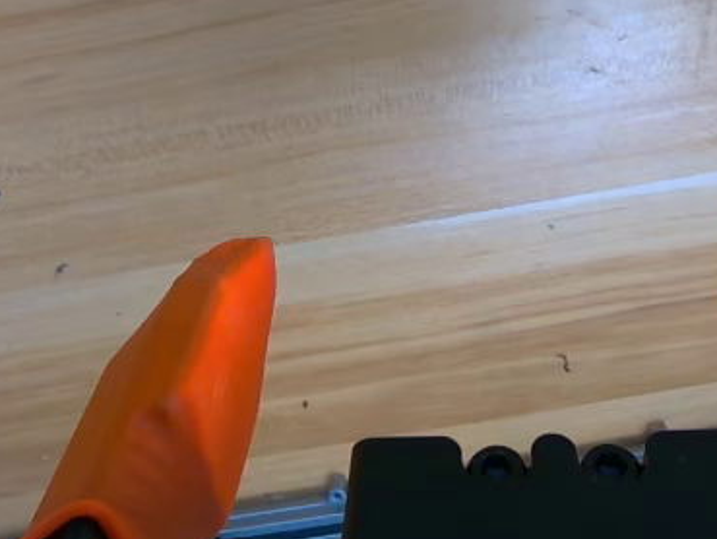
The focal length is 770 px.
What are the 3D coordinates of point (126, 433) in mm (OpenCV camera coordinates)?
(-26, 19, 94)

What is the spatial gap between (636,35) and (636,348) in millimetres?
122

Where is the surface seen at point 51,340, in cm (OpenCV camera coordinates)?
(-11.6, 2.6, 30.8)

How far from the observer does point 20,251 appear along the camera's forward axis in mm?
291

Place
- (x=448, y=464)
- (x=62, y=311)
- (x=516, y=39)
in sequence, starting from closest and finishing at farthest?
(x=448, y=464) < (x=516, y=39) < (x=62, y=311)

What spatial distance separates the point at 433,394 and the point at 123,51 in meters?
0.17

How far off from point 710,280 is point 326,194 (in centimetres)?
14.7

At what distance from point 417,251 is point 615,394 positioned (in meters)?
0.10

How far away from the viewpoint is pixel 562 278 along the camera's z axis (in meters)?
0.28

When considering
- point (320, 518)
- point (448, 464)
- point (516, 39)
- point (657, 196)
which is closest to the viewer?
point (448, 464)

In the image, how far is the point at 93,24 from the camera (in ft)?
0.82

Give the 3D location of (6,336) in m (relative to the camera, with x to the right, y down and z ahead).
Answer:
(-0.132, 0.025, 0.309)

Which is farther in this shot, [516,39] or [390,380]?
[390,380]

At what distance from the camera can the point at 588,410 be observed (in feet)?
1.00

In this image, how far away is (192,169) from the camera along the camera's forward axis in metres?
0.27

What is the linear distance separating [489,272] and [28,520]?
22.6 centimetres

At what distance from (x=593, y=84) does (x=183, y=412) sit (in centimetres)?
19.5

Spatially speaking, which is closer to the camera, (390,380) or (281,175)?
(281,175)

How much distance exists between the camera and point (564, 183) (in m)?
0.26

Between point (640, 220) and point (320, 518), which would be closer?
point (640, 220)

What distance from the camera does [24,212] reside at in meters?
0.28

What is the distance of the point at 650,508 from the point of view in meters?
0.07

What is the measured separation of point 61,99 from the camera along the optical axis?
0.26m
